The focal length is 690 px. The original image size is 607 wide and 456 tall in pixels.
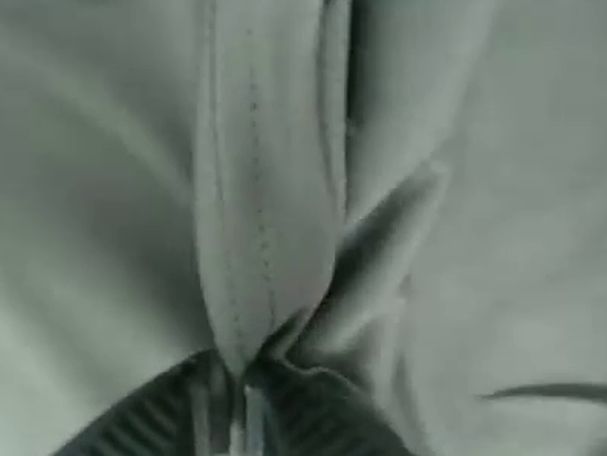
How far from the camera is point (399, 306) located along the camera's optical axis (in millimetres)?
147

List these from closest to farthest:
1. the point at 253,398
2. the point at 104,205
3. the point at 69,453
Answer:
the point at 69,453
the point at 253,398
the point at 104,205

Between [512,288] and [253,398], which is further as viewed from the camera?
[512,288]

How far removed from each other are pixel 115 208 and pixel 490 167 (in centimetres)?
7.7

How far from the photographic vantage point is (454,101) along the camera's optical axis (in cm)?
13.7

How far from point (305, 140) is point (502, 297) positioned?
5.4 centimetres

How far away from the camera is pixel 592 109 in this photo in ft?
0.458

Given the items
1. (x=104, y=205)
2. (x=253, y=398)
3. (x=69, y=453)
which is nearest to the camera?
(x=69, y=453)

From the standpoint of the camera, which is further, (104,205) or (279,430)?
(104,205)

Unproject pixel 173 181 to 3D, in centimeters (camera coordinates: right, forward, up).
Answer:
(-2.7, 14.2, 1.0)

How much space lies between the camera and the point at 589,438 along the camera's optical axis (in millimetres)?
153

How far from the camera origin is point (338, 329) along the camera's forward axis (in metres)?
0.145

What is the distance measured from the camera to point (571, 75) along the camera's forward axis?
0.138 meters

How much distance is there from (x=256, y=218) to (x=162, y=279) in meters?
0.025

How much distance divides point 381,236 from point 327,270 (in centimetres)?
1.3

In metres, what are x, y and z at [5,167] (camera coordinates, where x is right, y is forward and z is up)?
(-0.060, 0.137, 0.012)

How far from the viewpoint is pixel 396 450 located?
0.333 feet

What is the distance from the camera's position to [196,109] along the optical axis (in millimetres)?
136

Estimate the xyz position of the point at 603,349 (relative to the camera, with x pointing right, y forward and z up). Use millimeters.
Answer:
(63, 149, -26)

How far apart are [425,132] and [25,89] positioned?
0.079 meters

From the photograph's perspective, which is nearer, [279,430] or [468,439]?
[279,430]

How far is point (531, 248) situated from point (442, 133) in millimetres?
31

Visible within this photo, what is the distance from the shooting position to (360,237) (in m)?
0.144
